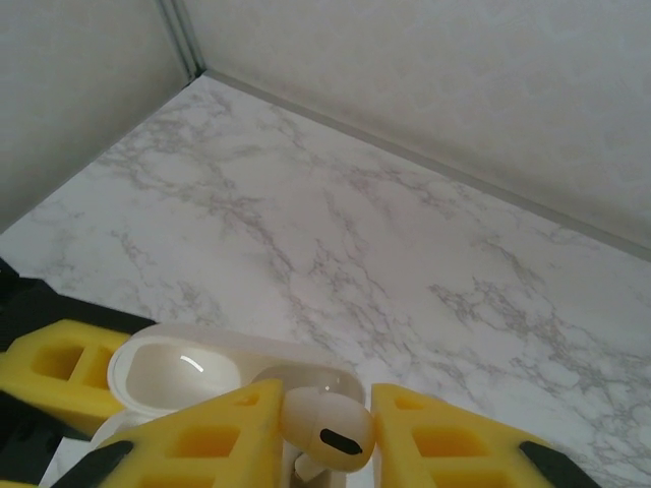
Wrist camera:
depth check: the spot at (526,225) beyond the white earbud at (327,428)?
yep
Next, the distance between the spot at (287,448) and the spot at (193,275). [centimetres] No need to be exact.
~45 centimetres
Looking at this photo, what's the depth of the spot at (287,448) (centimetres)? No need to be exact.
~9 centimetres
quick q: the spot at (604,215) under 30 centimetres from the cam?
nope
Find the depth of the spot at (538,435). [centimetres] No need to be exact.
~38 centimetres
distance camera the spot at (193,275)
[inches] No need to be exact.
~20 inches
